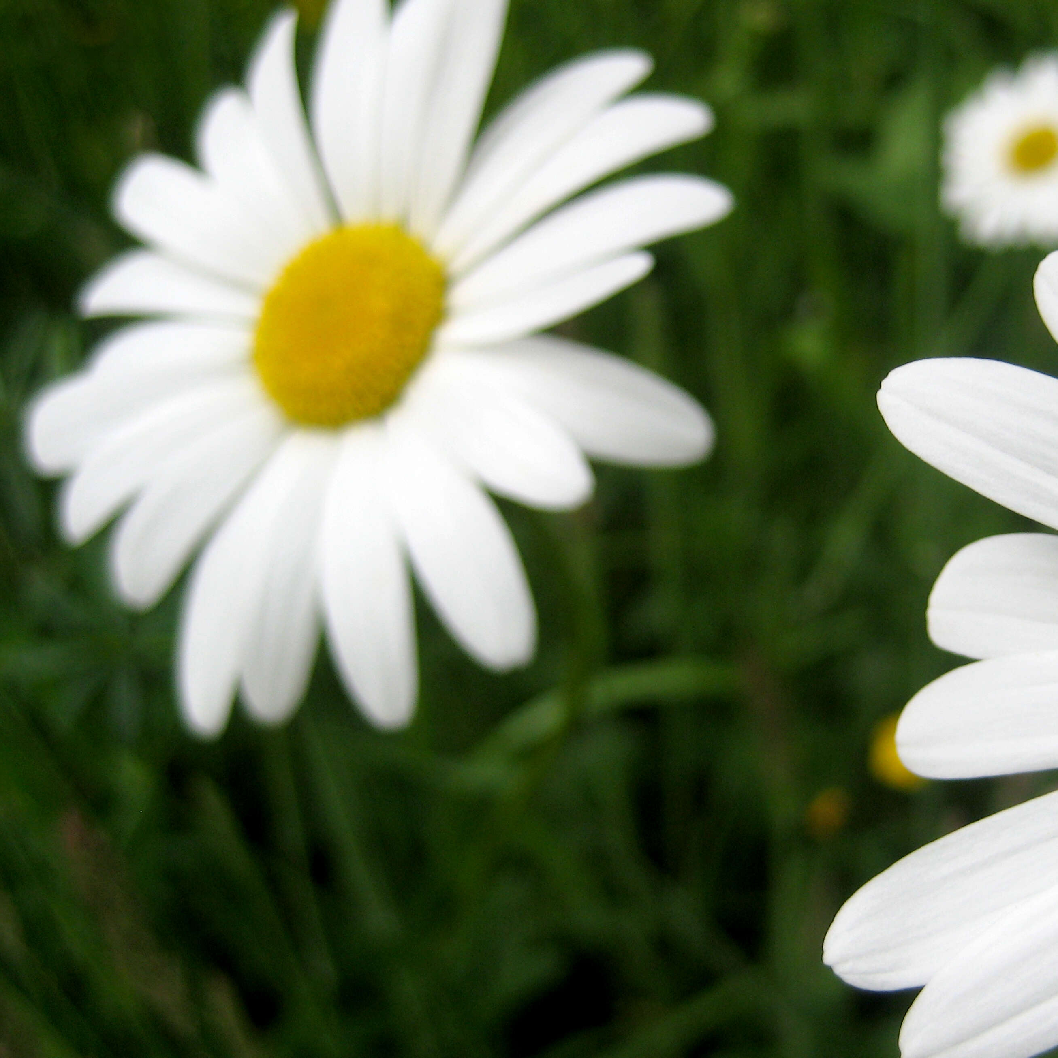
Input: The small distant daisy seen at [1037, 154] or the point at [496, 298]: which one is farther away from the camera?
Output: The small distant daisy seen at [1037, 154].
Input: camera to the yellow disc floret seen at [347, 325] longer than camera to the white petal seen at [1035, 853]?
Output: Yes.
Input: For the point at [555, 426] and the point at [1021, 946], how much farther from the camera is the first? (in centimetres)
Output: Approx. 2.4 centimeters.
